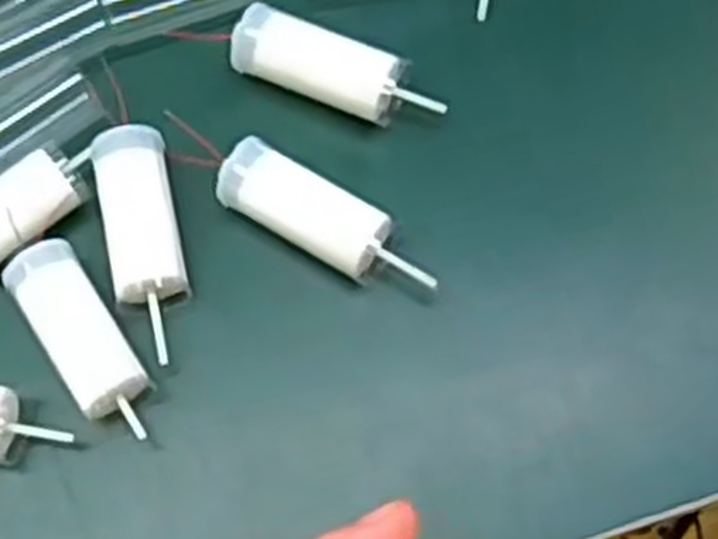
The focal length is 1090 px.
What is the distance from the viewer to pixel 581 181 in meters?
0.323

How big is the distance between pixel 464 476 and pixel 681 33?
0.506 feet

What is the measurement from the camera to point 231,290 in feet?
1.025

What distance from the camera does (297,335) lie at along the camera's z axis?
0.309m

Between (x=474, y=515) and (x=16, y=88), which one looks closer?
(x=474, y=515)

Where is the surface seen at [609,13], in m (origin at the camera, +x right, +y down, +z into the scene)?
(0.078, -0.080, 0.344)

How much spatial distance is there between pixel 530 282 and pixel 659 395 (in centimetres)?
4.7

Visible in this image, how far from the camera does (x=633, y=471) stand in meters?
0.294

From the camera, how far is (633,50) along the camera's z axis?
13.37 inches

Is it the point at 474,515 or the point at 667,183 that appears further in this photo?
the point at 667,183

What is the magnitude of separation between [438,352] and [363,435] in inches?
1.23

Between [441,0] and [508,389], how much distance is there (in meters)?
0.126

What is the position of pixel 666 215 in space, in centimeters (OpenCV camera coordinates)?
(9.0, -1.6, 32.2)

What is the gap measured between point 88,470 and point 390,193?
0.385ft

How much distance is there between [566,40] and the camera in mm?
340

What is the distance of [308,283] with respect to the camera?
314mm

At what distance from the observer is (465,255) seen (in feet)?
1.038

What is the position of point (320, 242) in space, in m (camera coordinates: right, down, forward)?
(-0.011, -0.007, 0.302)

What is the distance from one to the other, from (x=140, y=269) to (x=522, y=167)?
0.115 meters

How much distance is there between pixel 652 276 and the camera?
314 millimetres
